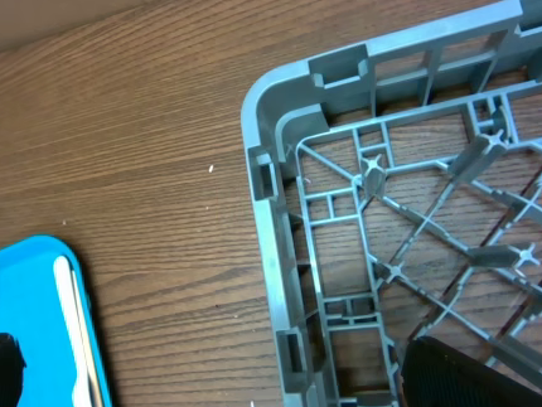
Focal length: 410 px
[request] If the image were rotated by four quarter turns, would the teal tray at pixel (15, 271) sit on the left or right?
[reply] left
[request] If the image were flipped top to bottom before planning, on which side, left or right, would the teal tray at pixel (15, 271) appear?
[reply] left
